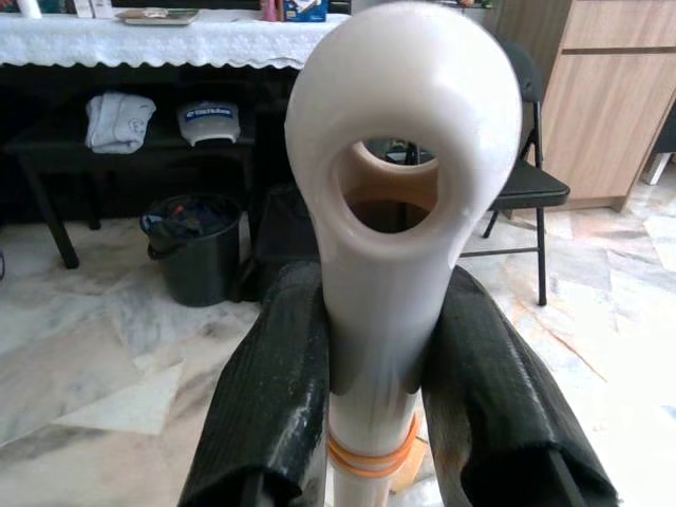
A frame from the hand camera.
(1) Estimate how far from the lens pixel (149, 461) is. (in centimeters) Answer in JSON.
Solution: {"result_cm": 89.8}
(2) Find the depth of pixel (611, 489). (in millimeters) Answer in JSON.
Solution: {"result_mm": 61}
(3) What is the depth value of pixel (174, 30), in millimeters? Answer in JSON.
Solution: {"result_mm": 1142}
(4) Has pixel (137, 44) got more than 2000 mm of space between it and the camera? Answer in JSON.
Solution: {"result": false}
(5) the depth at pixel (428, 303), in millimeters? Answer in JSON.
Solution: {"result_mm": 68}
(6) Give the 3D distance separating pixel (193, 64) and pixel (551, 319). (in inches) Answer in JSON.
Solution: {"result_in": 50.0}
